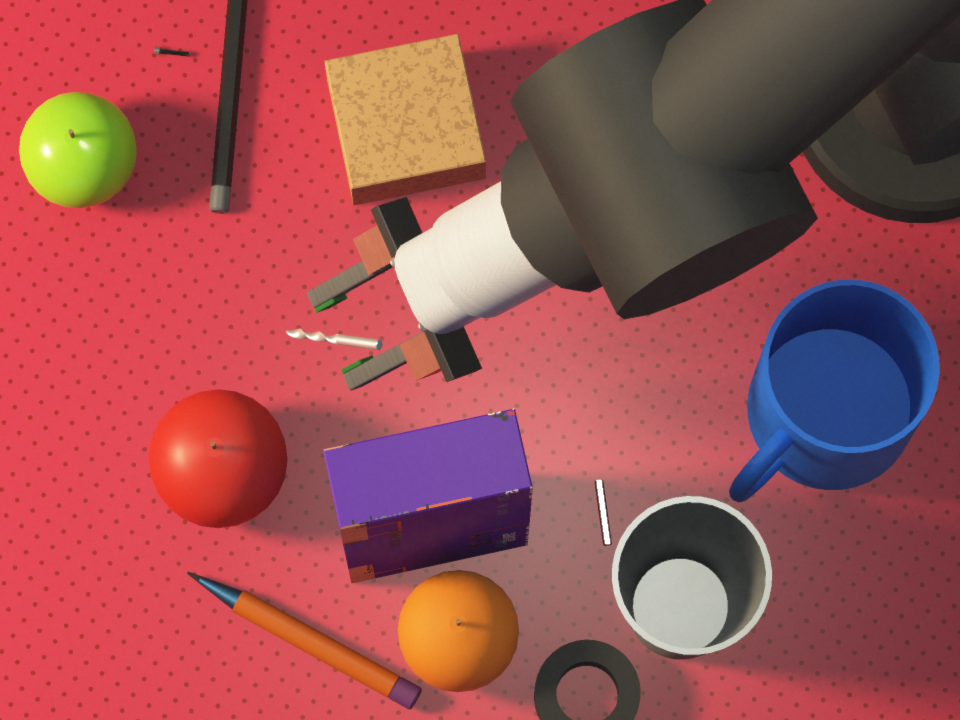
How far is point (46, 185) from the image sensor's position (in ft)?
6.669

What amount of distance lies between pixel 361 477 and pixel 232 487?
139 mm

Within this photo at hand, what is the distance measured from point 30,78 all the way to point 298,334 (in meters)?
0.228

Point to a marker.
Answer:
[314,643]

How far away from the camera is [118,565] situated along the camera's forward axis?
2035 mm

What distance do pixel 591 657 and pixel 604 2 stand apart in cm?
35.6

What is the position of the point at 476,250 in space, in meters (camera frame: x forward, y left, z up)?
(1.849, 0.002, 0.052)

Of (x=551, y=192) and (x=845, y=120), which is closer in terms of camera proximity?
(x=551, y=192)

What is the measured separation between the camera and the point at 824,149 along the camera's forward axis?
2.045 meters

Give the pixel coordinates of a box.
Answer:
(406,119)

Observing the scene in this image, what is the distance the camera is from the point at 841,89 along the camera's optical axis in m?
1.712

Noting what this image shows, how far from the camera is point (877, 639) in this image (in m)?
2.028

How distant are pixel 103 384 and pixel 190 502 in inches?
4.04

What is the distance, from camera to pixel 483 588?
198.4cm

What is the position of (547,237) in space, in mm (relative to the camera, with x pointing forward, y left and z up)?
(1805, -31, 57)

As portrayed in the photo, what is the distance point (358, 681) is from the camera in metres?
2.016

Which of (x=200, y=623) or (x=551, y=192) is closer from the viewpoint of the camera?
(x=551, y=192)

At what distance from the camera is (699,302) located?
206.4cm
